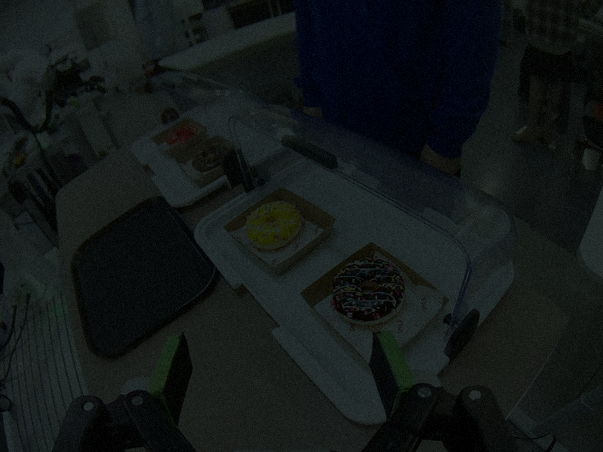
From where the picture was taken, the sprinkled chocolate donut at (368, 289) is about 42.2 cm away.
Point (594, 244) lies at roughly 43.5 cm from the camera.
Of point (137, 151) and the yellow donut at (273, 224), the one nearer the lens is the yellow donut at (273, 224).
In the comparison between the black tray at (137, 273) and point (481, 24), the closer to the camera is point (481, 24).
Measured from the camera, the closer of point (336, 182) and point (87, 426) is point (87, 426).
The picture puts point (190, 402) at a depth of 39.2 cm.
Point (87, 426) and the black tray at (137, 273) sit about 56.7 cm from each other.
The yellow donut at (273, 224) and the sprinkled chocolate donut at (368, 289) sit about 19.5 cm from each other.
